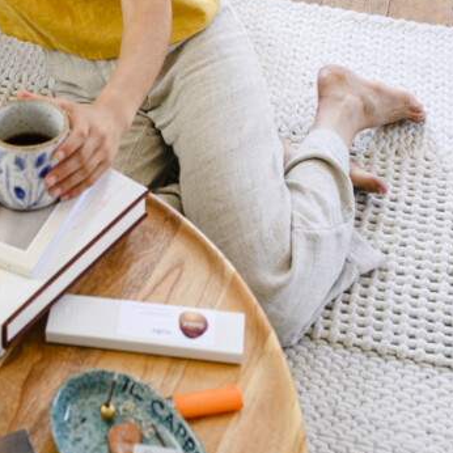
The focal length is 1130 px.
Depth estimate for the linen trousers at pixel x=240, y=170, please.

140 cm

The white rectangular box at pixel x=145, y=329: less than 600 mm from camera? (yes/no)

no

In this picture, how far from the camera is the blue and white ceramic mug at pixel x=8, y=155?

102 cm

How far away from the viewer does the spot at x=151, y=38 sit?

128 cm

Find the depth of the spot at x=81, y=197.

109 cm

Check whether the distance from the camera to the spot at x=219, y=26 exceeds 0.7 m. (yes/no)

yes

